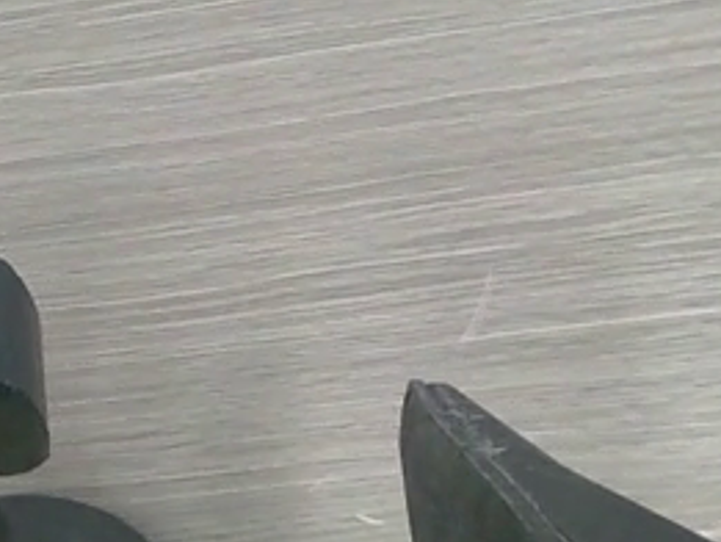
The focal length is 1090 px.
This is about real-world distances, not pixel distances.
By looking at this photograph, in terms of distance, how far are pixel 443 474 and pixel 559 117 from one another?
0.30 meters

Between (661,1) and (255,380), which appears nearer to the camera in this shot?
(255,380)

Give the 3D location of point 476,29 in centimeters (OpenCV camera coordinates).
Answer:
(4.3, -9.3, 42.6)

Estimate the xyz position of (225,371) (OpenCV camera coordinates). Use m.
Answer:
(-0.046, 0.034, 0.364)

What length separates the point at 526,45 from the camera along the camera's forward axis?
42.2 cm

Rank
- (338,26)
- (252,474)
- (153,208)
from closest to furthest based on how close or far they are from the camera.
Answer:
1. (252,474)
2. (153,208)
3. (338,26)

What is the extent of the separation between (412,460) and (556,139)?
276 mm

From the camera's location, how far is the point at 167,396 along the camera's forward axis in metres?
0.36

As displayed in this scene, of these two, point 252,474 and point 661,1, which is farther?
point 661,1

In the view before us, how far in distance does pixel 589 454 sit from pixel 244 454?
0.356 ft

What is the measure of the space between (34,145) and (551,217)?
0.20 meters

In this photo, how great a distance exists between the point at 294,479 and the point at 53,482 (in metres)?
0.08

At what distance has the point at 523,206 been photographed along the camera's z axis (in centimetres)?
39.0

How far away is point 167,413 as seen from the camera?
0.36 metres

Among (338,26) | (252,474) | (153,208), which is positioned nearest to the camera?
(252,474)

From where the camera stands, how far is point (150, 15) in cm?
43.6

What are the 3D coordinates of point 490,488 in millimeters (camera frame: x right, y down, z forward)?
(12, 21, 106)

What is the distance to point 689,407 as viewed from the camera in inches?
14.01

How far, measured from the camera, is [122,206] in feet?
1.29

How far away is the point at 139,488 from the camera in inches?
13.62

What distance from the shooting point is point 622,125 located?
0.41m

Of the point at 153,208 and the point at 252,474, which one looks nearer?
the point at 252,474

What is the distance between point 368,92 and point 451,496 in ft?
1.01
